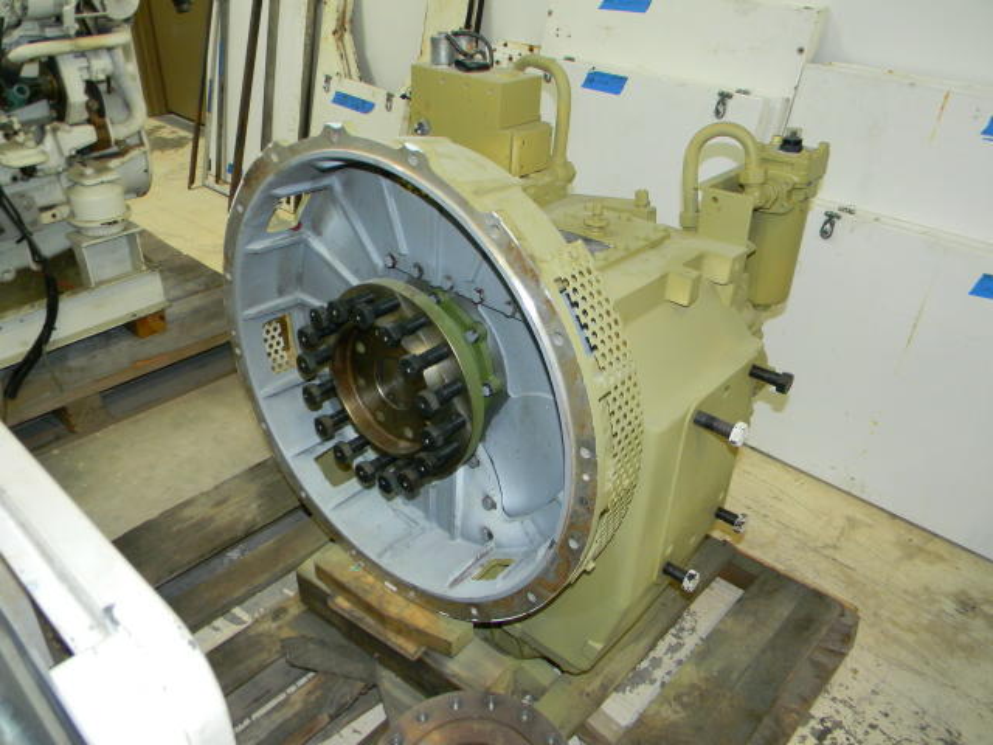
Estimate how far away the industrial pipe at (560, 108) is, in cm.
118.0
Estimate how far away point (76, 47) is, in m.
1.952
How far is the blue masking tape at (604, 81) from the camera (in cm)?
238.4
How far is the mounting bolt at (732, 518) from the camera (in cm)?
156.7
